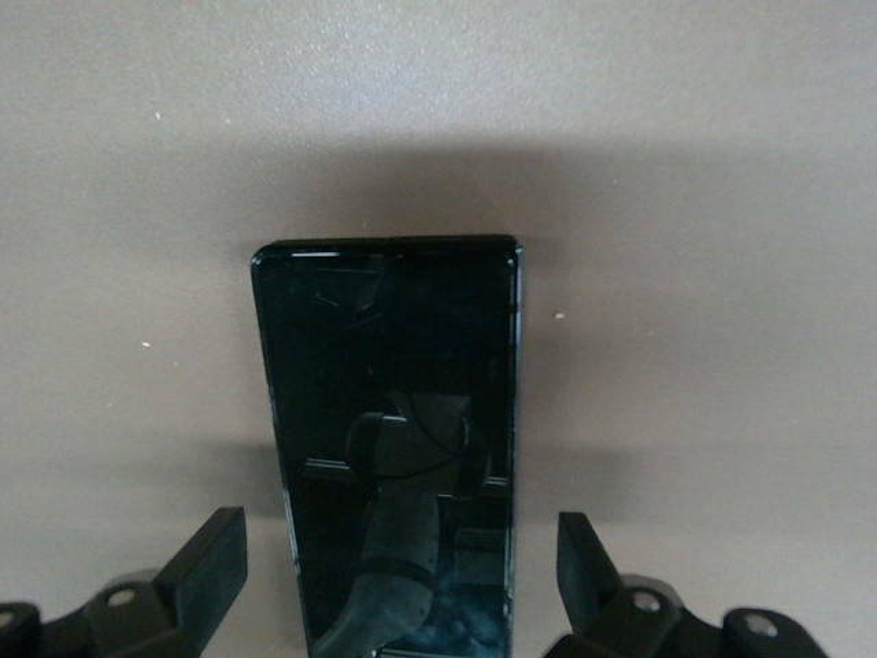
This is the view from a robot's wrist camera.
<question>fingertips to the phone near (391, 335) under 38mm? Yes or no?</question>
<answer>No</answer>
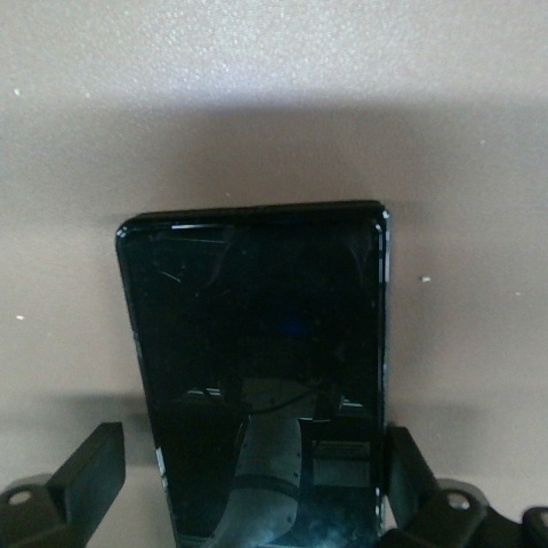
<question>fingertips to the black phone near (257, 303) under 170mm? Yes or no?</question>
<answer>Yes</answer>
